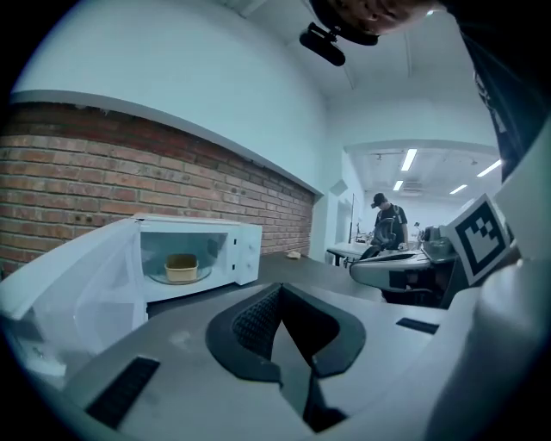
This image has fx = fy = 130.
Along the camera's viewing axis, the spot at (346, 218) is 2.505 meters out.
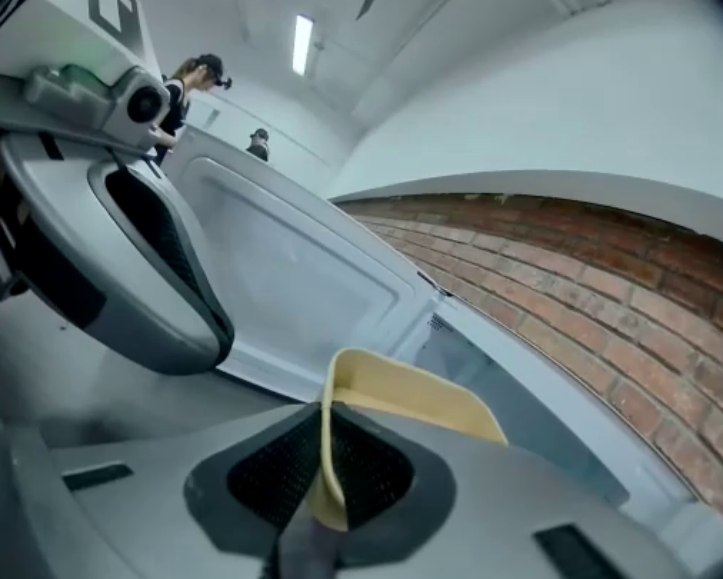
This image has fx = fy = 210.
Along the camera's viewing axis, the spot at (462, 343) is 0.371 meters out.
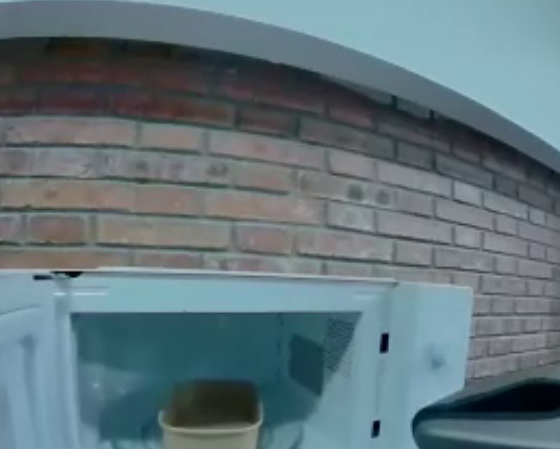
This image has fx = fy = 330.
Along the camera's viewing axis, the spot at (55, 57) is 0.520 meters out.
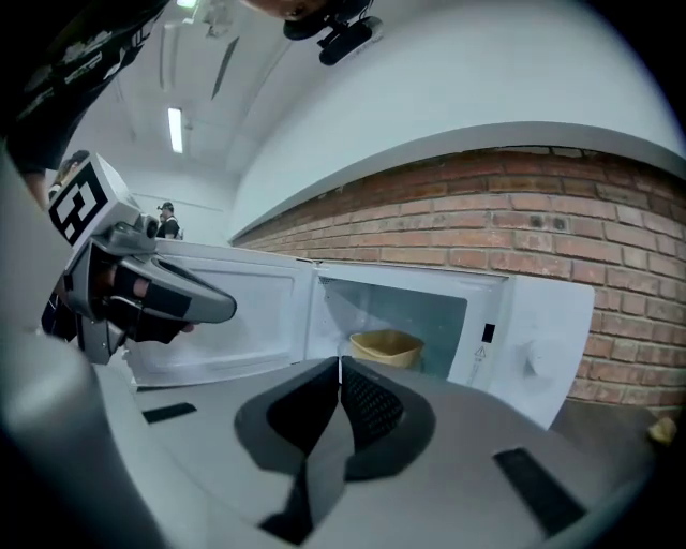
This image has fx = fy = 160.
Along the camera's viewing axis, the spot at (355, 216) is 0.700 meters out.
